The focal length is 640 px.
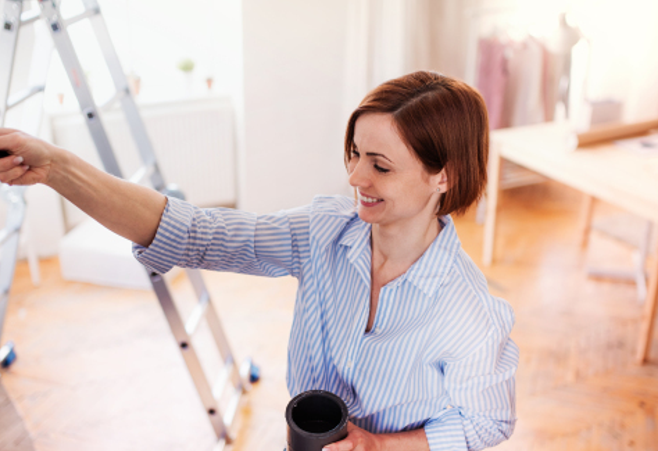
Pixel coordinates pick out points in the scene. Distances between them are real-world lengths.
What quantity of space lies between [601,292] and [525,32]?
1.79 metres

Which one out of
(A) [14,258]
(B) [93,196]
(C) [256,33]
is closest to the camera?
(B) [93,196]

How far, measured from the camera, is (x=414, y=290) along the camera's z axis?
1160 millimetres

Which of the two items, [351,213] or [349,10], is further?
[349,10]

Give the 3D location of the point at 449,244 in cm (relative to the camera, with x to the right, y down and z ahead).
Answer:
(22, 4, 120)

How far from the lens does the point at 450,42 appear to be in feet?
14.5

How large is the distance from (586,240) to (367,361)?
3.36m

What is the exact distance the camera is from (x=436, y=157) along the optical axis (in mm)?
1106

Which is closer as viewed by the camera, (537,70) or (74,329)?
(74,329)

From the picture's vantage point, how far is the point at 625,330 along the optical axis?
3288 millimetres

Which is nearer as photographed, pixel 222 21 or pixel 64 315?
pixel 64 315

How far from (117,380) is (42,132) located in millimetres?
1538

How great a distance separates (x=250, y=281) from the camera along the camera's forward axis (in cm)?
370

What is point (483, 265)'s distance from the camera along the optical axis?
12.8 ft

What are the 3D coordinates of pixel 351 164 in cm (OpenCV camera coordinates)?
(4, -12, 123)

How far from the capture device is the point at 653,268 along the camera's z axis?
2.89m

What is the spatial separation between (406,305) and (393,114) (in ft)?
1.12

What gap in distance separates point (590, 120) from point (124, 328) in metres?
2.67

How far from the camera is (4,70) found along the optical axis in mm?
1867

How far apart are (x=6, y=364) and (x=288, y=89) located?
223cm

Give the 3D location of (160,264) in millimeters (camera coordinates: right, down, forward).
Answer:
(-301, 70, 1135)

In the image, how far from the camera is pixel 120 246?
3441 millimetres

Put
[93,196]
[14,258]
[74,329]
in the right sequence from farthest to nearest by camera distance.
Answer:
1. [74,329]
2. [14,258]
3. [93,196]
